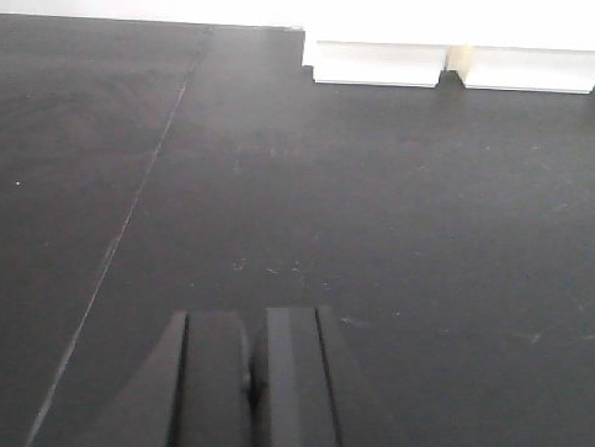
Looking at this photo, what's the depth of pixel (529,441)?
29.0 cm
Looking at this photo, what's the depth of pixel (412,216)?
43.7 cm
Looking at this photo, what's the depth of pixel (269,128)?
54.4 cm
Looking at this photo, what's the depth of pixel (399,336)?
33.7 cm
